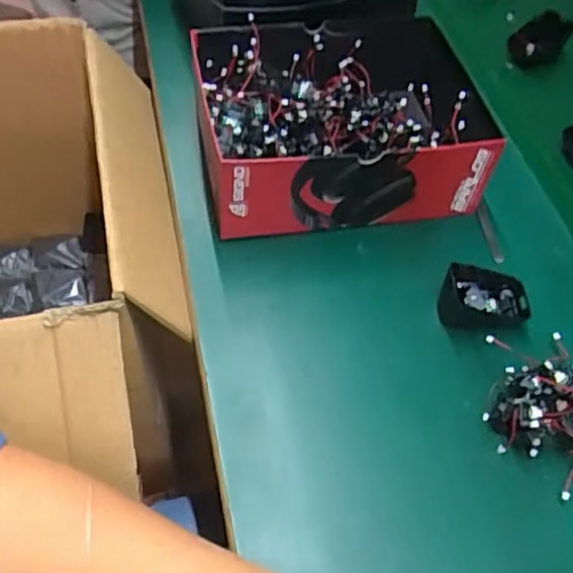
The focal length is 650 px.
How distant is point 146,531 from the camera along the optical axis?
1.210 feet

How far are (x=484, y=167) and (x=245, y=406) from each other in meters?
0.281

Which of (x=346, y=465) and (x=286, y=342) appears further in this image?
(x=286, y=342)

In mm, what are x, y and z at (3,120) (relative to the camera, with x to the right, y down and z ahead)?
(-305, -178, 692)

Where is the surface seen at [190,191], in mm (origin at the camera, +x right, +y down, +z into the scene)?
(-92, -90, 616)

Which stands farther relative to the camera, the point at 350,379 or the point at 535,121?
the point at 535,121

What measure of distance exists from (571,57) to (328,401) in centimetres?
48.7

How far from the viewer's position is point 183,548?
1.211ft

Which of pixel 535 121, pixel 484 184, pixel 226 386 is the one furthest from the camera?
pixel 535 121

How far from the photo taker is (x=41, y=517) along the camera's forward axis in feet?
1.169

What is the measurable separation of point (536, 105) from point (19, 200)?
2.005 ft

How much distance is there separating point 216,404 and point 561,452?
0.251m

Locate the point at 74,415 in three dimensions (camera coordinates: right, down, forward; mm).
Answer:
(-153, 93, 458)

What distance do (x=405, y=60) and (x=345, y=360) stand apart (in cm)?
32.3

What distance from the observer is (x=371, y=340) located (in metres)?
0.538

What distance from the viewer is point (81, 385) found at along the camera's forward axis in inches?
18.10

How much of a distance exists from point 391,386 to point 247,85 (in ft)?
0.979

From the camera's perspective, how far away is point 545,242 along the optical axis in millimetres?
584

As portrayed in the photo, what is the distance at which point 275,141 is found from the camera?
0.574 m

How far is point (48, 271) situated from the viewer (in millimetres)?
833

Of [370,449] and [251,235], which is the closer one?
[370,449]

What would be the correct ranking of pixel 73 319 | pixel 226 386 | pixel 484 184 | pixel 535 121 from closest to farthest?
pixel 73 319 → pixel 226 386 → pixel 484 184 → pixel 535 121

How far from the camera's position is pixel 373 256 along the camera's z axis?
0.578 meters
